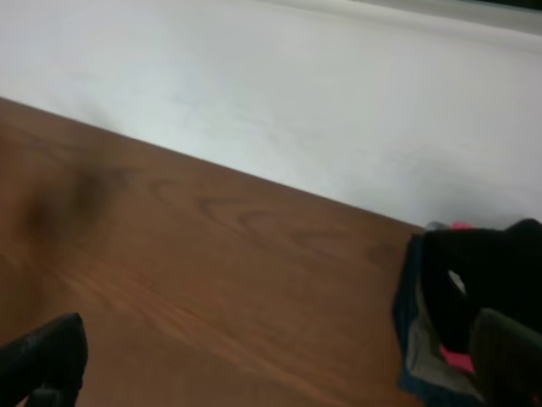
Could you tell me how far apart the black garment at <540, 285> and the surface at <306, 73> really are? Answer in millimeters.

I get 421 mm.

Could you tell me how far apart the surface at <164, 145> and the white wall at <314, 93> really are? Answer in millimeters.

I get 397 mm.

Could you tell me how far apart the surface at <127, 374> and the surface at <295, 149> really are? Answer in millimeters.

I get 447 mm.

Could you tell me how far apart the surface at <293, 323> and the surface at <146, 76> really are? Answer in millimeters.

I get 510 mm.

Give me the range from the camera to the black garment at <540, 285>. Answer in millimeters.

477 mm.

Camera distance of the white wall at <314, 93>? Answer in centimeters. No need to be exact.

60 cm.

